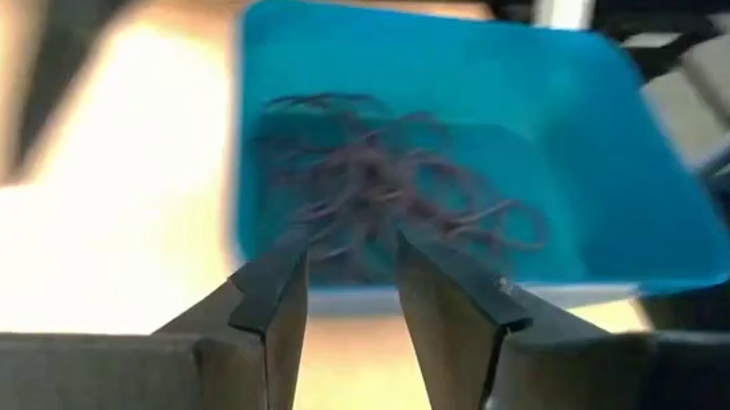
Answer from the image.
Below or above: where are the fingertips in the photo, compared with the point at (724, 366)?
Above.

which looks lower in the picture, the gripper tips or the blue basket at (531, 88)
The gripper tips.

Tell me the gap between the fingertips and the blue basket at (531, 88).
7 inches.

